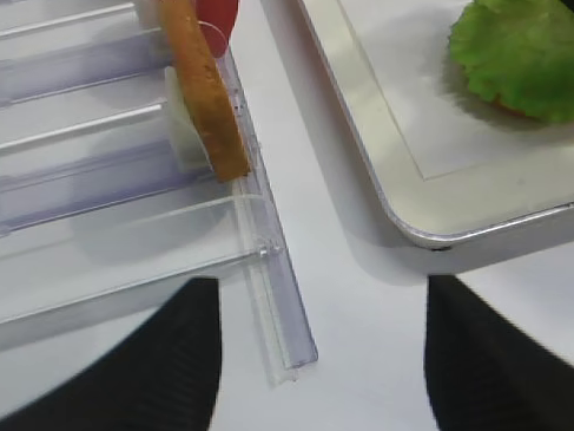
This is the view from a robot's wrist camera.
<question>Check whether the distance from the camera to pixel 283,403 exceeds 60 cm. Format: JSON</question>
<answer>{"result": false}</answer>
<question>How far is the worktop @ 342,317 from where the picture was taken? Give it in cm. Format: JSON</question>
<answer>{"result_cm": 27.2}</answer>
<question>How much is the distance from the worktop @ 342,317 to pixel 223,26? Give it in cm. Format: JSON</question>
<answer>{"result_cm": 16.2}</answer>
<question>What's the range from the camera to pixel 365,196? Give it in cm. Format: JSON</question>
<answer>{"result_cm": 30.7}</answer>
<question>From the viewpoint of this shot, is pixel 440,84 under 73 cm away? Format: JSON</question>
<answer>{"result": true}</answer>
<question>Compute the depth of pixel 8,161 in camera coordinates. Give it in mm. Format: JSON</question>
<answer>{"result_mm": 324}</answer>
